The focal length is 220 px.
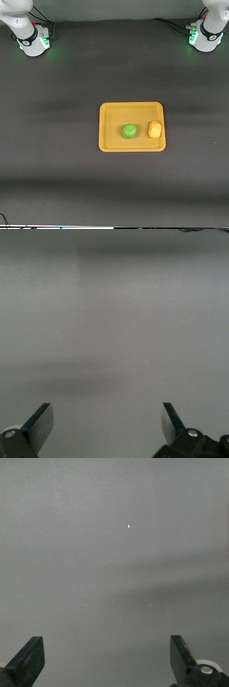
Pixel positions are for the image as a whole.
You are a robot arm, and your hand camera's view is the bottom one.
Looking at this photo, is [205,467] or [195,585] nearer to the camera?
[205,467]

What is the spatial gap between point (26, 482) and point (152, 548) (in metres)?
0.320

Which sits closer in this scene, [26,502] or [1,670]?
[1,670]

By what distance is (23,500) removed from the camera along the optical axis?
1.591 ft

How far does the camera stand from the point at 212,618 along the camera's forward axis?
1.802 feet

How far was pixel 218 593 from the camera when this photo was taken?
533 mm

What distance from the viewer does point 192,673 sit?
0.346 ft

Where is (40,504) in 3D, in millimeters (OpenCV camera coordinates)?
(-166, -152, 487)

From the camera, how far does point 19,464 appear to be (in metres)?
0.467

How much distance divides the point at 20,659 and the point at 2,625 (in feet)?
1.648

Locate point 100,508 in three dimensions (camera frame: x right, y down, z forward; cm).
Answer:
(-3.1, -14.5, 48.7)

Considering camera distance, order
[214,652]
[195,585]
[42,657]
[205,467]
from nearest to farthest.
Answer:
[42,657] → [205,467] → [195,585] → [214,652]

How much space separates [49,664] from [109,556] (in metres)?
0.333

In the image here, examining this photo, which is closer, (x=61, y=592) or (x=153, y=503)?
(x=153, y=503)

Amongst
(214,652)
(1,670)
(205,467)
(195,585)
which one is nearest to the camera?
(1,670)

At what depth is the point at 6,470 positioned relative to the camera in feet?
1.543

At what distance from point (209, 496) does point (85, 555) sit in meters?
0.314

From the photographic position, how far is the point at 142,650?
0.573m

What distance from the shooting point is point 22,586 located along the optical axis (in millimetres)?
533

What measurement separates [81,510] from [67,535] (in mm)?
67

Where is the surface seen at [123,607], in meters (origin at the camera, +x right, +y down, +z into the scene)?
(0.022, 0.087, 0.544)

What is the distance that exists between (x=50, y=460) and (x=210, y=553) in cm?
41.8

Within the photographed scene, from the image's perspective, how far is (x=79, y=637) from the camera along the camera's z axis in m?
0.565
